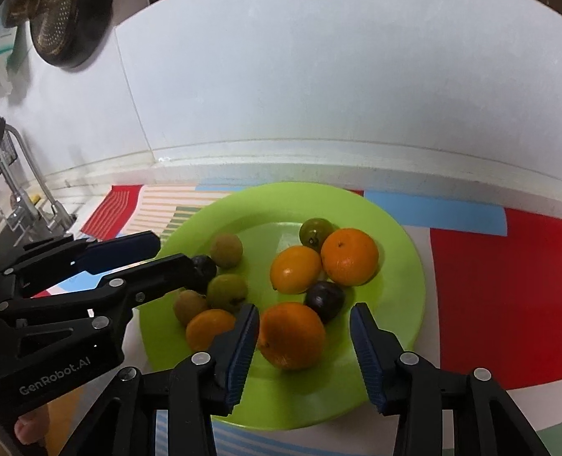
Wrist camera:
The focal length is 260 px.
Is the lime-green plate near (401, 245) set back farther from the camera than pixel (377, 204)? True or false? false
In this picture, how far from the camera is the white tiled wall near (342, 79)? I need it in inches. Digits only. 7.6
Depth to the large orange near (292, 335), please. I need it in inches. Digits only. 5.0
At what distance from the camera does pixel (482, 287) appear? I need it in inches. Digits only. 6.1
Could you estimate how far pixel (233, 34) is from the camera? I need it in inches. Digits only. 7.3
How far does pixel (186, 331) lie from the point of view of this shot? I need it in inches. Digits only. 5.8
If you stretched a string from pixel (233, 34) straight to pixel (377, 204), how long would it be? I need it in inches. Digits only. 8.4
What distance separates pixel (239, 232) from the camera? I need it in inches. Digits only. 9.4
